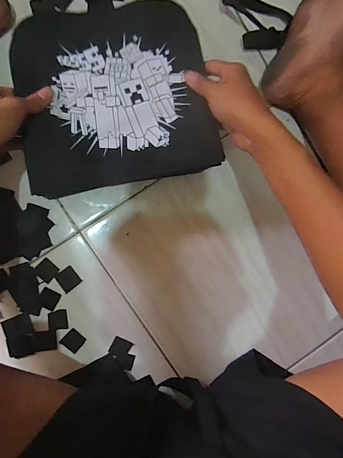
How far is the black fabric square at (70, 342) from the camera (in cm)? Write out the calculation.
Endpoints: (80, 333), (66, 348)
Real size ≈ 3.3 cm
Apparent size = √((80 - 66)² + (348 - 333)²) = 21 px
Focal length ≈ 310 px
Distance = focal length × real size / apparent size = 310 × 3.3 / 21 = 48.7 cm
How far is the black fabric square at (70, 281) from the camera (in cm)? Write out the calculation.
Endpoints: (59, 271), (73, 289)
Real size ≈ 3.6 cm
Apparent size = √((73 - 59)² + (289 - 271)²) = 23 px
Distance = focal length × real size / apparent size = 310 × 3.6 / 23 = 48.5 cm
